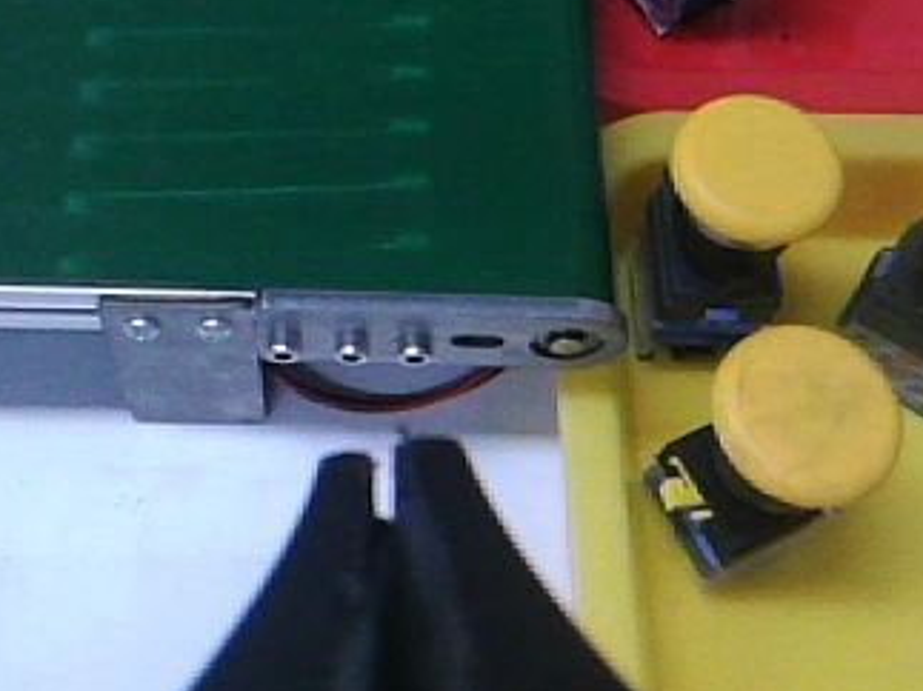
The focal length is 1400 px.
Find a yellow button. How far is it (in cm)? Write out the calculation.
Position in the image: (804, 406)
Edges: (712, 416), (898, 416)
Apparent size = 898 − 712 = 186 px
Physical size ≈ 3.7 cm
Depth = focal length × physical size ÷ apparent size = 1400 × 3.7 ÷ 186 = 27.8 cm
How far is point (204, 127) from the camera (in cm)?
31.9
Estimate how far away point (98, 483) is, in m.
0.349
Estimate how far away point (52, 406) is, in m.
0.359
